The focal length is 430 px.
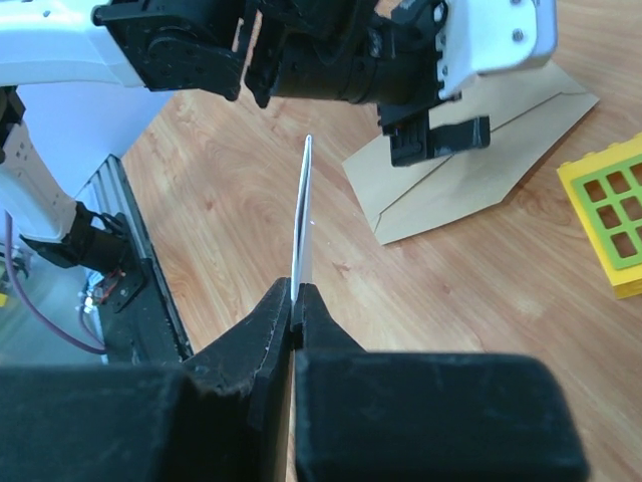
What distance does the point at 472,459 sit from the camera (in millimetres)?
29

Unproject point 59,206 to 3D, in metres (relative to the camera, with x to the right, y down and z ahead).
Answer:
(-0.334, -0.044, 0.541)

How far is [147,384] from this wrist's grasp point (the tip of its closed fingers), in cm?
11.7

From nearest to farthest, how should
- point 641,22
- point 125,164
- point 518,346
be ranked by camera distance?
point 518,346
point 641,22
point 125,164

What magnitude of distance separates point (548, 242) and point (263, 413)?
328mm

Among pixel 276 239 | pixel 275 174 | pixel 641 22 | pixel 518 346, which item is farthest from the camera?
pixel 275 174

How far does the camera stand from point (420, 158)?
341 millimetres

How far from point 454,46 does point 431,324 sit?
8.39 inches

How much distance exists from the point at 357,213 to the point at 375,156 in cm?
6.8

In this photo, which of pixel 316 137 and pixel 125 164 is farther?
pixel 125 164

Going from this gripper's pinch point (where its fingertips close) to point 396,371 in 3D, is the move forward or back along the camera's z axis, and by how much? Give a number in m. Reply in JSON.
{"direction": "back", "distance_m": 0.116}

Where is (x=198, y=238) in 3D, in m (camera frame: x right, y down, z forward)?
(-0.172, -0.003, 0.599)

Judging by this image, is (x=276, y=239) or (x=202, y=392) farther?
(x=276, y=239)

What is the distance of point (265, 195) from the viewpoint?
552 mm

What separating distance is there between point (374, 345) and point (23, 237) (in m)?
0.49

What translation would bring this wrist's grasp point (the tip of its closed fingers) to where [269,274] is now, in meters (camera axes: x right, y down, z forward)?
(-0.051, 0.021, 0.342)

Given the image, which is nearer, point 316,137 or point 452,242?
point 452,242

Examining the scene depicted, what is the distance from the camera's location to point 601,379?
0.928 ft

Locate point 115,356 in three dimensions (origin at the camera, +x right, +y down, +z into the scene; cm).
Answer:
(-28.5, 16.1, 59.2)

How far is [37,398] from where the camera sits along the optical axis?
32 mm

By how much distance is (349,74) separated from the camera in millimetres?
281

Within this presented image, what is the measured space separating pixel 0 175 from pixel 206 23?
1.077ft

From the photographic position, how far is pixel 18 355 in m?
0.77

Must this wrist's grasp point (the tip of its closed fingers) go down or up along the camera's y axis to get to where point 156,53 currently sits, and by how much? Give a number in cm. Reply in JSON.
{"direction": "up", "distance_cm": 12.9}

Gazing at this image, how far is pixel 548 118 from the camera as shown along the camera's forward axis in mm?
374

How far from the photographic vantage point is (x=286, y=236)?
0.50m

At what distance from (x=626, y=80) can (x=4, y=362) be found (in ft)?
3.33
